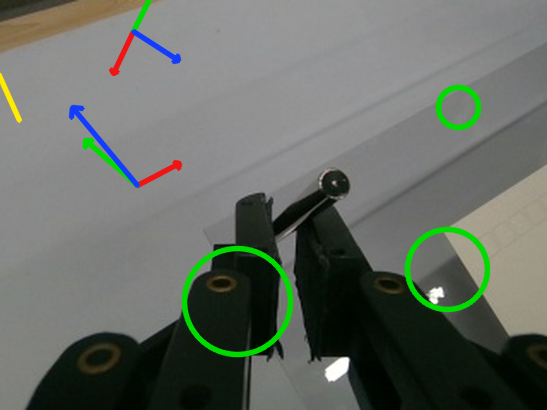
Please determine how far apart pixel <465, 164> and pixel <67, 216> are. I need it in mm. 244 millimeters
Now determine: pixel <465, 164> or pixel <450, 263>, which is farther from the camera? pixel <465, 164>
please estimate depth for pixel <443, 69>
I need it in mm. 292 millimeters
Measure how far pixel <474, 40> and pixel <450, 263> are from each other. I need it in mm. 206 millimeters
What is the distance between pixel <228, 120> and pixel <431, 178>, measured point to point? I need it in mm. 134 millimeters
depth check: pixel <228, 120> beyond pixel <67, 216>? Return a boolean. true
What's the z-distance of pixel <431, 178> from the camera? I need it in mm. 238 millimeters
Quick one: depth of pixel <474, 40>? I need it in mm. 314 millimeters
